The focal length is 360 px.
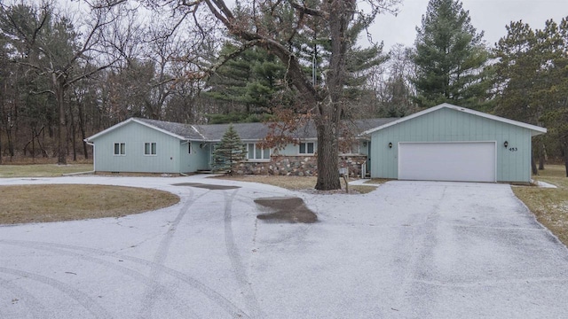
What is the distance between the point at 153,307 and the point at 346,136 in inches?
403

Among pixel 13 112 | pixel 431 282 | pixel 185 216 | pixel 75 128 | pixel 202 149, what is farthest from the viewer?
pixel 75 128

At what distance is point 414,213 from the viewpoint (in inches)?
323

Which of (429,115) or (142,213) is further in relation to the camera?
(429,115)

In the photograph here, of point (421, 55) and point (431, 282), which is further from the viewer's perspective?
point (421, 55)

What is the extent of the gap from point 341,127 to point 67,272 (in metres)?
10.2

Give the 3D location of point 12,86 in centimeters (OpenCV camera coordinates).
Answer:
(-2297, -620, 3047)

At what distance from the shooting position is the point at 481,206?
9.14 meters

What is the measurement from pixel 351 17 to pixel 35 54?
2670cm

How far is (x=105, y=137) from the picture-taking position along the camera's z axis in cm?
2256

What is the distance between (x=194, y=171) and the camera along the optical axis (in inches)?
875

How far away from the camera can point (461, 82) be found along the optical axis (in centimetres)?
2534

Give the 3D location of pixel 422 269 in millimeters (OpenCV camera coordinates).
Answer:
(1692, 1355, 4410)

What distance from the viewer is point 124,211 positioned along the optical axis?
8.50m

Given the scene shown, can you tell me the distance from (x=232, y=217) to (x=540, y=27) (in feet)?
93.1

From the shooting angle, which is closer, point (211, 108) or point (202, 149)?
point (202, 149)

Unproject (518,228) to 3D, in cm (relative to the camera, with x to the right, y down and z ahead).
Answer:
(436, 128, 668)

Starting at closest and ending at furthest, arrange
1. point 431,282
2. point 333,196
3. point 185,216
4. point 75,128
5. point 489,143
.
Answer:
point 431,282 → point 185,216 → point 333,196 → point 489,143 → point 75,128

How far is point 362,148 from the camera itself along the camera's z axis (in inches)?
776

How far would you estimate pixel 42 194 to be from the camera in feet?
35.0

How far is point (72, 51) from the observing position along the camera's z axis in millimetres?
28484

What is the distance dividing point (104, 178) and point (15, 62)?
11896mm

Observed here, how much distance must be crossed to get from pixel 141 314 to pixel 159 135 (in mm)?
19098
